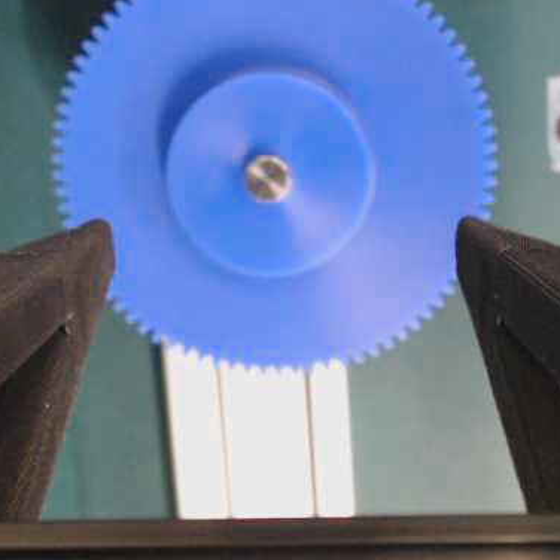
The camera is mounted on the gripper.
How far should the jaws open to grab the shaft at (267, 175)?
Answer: 12 millimeters.
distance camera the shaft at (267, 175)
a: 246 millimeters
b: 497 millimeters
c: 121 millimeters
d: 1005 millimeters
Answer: a: 246 millimeters
